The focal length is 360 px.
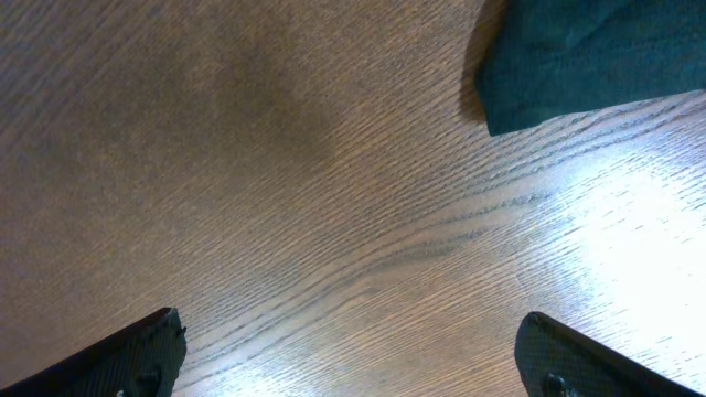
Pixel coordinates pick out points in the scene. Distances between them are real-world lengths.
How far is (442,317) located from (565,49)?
139mm

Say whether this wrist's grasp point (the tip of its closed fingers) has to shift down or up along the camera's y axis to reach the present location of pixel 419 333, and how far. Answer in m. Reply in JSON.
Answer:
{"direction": "down", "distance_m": 0.041}

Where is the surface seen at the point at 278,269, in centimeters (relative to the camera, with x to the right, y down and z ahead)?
(-3.9, 3.9, 19.5)

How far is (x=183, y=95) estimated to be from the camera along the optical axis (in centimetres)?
17.1

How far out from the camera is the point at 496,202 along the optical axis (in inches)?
6.70

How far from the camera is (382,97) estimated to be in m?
0.161

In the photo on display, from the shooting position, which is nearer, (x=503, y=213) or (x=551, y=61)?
(x=551, y=61)

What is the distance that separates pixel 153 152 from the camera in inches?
7.17

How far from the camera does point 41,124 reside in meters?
0.184

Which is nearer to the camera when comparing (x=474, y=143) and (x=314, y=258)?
(x=474, y=143)

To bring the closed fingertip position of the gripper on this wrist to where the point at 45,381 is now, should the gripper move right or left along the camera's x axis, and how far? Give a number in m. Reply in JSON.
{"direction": "left", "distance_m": 0.049}

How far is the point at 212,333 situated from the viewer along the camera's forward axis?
0.215 m

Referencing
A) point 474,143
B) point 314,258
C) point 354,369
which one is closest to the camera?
point 474,143

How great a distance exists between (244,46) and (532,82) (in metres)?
0.125

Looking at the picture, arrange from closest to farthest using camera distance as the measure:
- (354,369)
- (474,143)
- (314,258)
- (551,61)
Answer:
(551,61) → (474,143) → (314,258) → (354,369)

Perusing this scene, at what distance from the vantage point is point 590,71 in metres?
0.143

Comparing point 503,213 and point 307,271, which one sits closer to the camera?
point 503,213

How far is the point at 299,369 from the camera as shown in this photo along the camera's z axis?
215 millimetres

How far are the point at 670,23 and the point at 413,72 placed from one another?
97 millimetres

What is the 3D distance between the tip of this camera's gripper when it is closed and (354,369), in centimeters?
13.4

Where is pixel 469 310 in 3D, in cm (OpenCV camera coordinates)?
(6.4, 6.0, 19.0)

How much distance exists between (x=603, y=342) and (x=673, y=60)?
13.9 cm

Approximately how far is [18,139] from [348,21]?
0.185 m

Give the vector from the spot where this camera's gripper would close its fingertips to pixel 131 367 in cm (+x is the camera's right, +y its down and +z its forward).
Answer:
(-4.5, 0.0, -2.2)

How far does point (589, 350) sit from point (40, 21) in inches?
9.63

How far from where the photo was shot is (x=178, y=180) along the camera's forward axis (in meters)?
0.185

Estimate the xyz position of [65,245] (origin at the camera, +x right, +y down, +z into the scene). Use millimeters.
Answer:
(-166, 28, 207)
